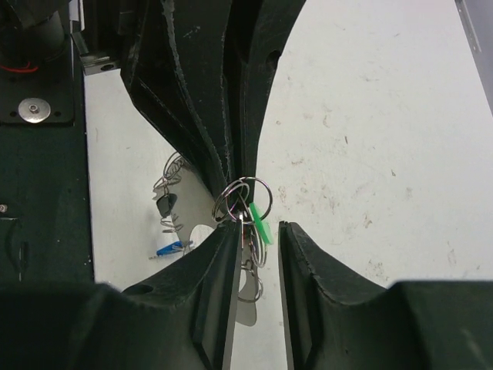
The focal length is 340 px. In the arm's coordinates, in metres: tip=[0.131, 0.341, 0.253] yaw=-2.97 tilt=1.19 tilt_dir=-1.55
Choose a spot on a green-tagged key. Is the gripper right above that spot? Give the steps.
Green-tagged key: pixel (262, 225)
Where the gripper would land: (251, 229)
Gap right in the image ≈ 0.005 m
Gap up in the image ≈ 0.002 m
Image right, in the arm's axes = (cos(yaw), sin(yaw)) = (cos(-2.97), sin(-2.97)) = (-0.985, -0.171)
Image up, in the arm's axes = (-sin(yaw), cos(yaw)) = (0.171, -0.985)
Move = gap right * image right + gap up * image up = 0.005 * (-0.985, -0.171) + 0.002 * (0.171, -0.985) = (-0.005, -0.003) m
Target = tip + move = (0.131, 0.341) + (-0.005, -0.003) = (0.126, 0.338) m
Length of the move = sqrt((-0.005)^2 + (-0.003)^2) = 0.006 m
Lined up (within 0.02 m)? 0.006 < 0.02, so yes
